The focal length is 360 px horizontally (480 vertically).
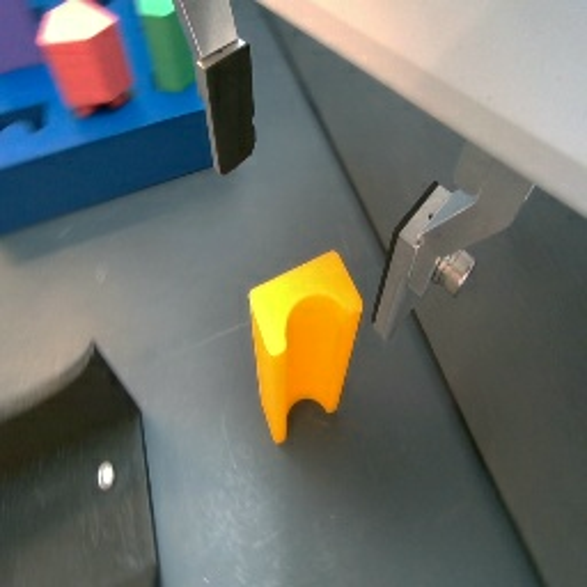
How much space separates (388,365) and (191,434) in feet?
0.475

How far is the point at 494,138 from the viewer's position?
2.64 inches

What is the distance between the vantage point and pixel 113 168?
31.5 centimetres

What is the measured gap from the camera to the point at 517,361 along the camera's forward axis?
0.720 ft

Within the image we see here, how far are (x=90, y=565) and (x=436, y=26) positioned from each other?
0.249m

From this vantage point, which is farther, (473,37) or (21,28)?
(21,28)

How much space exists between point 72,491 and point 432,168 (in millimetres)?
301

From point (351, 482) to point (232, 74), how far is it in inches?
7.52

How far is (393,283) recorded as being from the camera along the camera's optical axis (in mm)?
126

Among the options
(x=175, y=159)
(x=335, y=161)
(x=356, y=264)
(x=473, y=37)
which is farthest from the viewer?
(x=335, y=161)

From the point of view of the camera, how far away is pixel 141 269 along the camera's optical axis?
0.984 feet

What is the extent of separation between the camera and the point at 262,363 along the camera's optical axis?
18.5 centimetres

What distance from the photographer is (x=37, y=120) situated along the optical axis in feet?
1.063

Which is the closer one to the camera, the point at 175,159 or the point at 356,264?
the point at 356,264

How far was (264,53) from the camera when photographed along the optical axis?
43.8 centimetres

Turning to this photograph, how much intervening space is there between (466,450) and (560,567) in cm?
6.2

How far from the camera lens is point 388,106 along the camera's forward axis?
313mm

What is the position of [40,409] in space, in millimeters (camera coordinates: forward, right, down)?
(195, -136, 48)

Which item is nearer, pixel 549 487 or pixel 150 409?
pixel 549 487

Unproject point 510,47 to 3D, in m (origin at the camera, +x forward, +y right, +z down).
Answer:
(0.060, 0.038, -0.031)

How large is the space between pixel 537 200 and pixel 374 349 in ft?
0.417

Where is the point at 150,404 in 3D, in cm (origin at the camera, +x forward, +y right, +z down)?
(25.1, -9.6, 5.9)

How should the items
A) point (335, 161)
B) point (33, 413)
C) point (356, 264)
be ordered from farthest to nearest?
point (335, 161) → point (356, 264) → point (33, 413)
